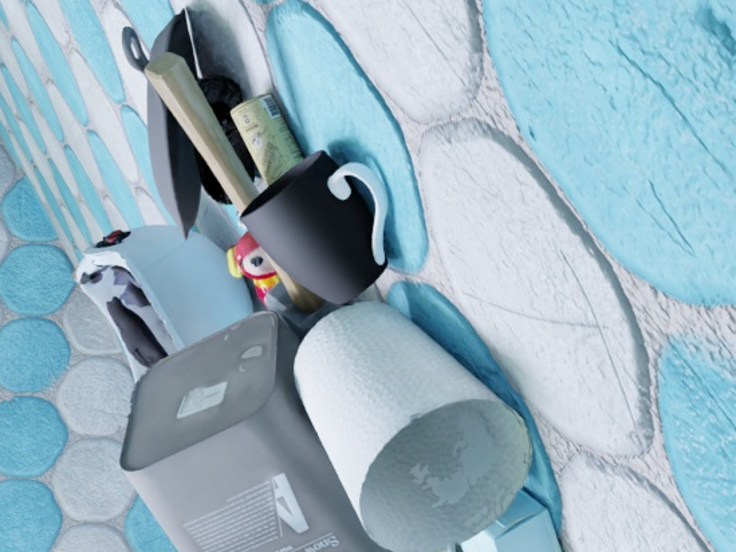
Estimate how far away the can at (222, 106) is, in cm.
114.6
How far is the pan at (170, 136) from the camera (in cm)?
106.9
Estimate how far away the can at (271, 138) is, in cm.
102.7
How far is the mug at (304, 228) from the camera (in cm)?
92.5
